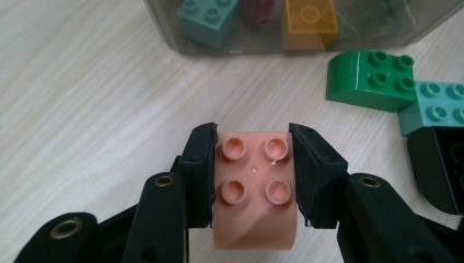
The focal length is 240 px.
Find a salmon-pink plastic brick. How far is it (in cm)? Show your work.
Location: (254, 190)
Edge pixels: (254, 132), (254, 249)
Span in the image = 249 - 132 = 117 px
True span ≈ 4.5 cm
Distance = focal length · true span / span in the image = 240 · 4.5 / 117 = 9.2 cm
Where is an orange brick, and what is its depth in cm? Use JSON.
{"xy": [310, 21], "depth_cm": 14.1}
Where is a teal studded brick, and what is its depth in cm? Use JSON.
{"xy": [437, 107], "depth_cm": 14.1}
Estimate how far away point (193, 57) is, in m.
0.18
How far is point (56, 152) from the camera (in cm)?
15.0
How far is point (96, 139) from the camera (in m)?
0.15
